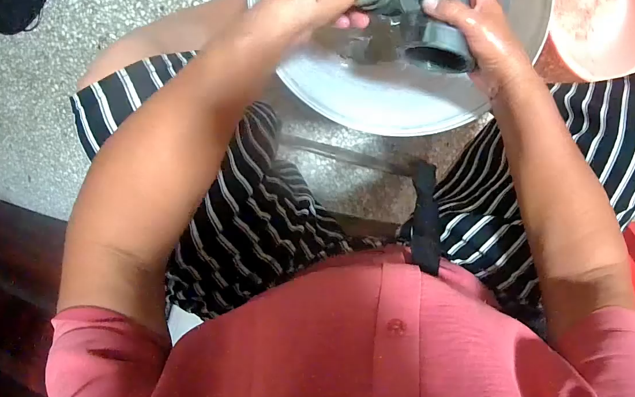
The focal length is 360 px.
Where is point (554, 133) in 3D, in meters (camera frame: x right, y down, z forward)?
(0.195, -0.051, 0.242)

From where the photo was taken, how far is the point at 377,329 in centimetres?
21.5

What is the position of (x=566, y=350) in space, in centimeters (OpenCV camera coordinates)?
(17.3, 11.9, 19.4)

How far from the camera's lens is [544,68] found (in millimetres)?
615

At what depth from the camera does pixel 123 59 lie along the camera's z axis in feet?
0.824

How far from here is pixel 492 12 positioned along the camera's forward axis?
249 mm

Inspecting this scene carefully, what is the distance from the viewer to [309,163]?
0.758 m

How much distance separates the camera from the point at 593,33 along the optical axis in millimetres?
544

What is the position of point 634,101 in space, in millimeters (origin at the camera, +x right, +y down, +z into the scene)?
(320, -93, 243)

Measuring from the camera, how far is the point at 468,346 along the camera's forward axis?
185 mm

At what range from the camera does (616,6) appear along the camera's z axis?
0.492 m

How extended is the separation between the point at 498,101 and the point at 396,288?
187 millimetres

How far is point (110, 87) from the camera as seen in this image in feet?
0.710
